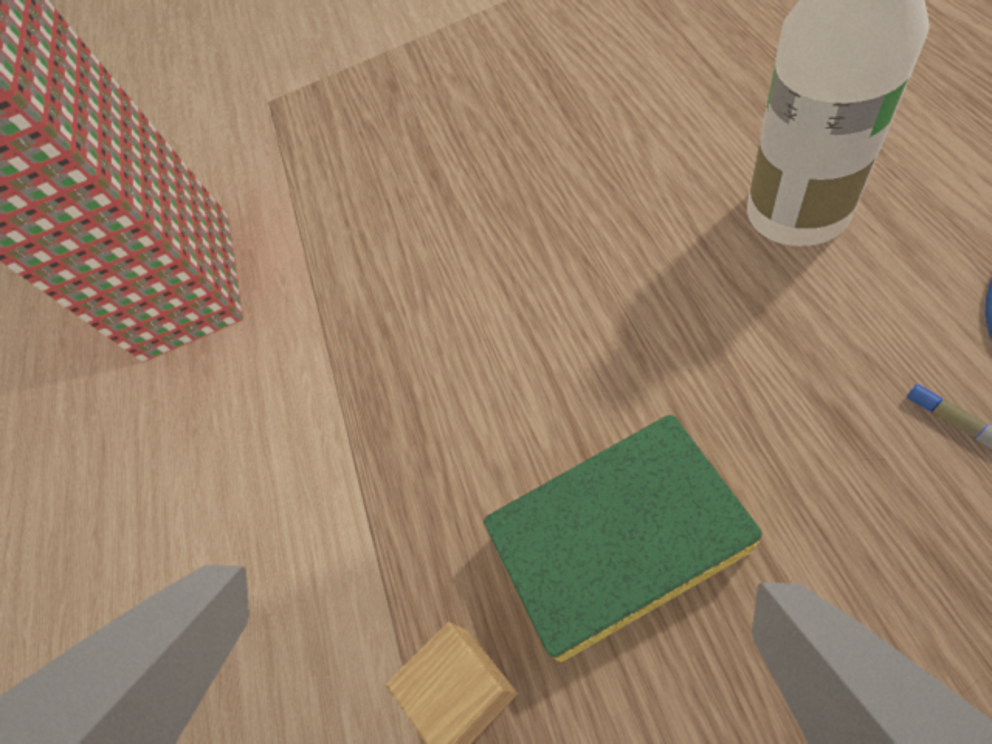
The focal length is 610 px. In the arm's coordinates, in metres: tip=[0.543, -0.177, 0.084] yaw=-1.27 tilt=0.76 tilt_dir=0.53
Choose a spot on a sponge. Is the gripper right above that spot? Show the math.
Sponge: at (619, 537)
Going straight down, the gripper lands at: (577, 661)
Error right in the image ≈ 0.023 m
Error up in the image ≈ 0.050 m
Image right, in the arm's axes = (cos(yaw), sin(yaw)) = (cos(-1.27), sin(-1.27)) = (0.296, -0.955)
Image up, in the arm's axes = (-sin(yaw), cos(yaw)) = (0.955, 0.296)
Move = error right × image right + error up × image up = 0.023 × (0.296, -0.955) + 0.050 × (0.955, 0.296) = (0.055, -0.007) m
Target = tip + move = (0.543, -0.177) + (0.055, -0.007) = (0.598, -0.184) m
Length of the move = √(0.055² + (-0.007)²) = 0.055 m
Lined up (within 0.02 m)? 0.055 ≥ 0.02, so no
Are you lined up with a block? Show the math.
Block: at (451, 688)
Going straight down, the gripper lands at: (577, 661)
Error right in the image ≈ -0.049 m
Error up in the image ≈ -0.013 m
Image right, in the arm's axes = (cos(yaw), sin(yaw)) = (cos(-1.27), sin(-1.27)) = (0.296, -0.955)
Image up, in the arm's axes = (-sin(yaw), cos(yaw)) = (0.955, 0.296)
Move = error right × image right + error up × image up = -0.049 × (0.296, -0.955) + (-0.013) × (0.955, 0.296) = (-0.027, 0.043) m
Target = tip + move = (0.543, -0.177) + (-0.027, 0.043) = (0.516, -0.134) m
Length of the move = √((-0.027)² + 0.043²) = 0.051 m
Lined up (within 0.02 m)? 0.051 ≥ 0.02, so no
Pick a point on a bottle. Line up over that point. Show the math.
Bottle: at (830, 112)
Going straight down, the gripper lands at: (577, 661)
Error right in the image ≈ 0.133 m
Error up in the image ≈ 0.225 m
Image right, in the arm's axes = (cos(yaw), sin(yaw)) = (cos(-1.27), sin(-1.27)) = (0.296, -0.955)
Image up, in the arm's axes = (-sin(yaw), cos(yaw)) = (0.955, 0.296)
Move = error right × image right + error up × image up = 0.133 × (0.296, -0.955) + 0.225 × (0.955, 0.296) = (0.254, -0.060) m
Target = tip + move = (0.543, -0.177) + (0.254, -0.060) = (0.797, -0.237) m
Length of the move = √(0.254² + (-0.060)²) = 0.261 m
Lined up before the move (within 0.02 m)? 0.261 ≥ 0.02, so no
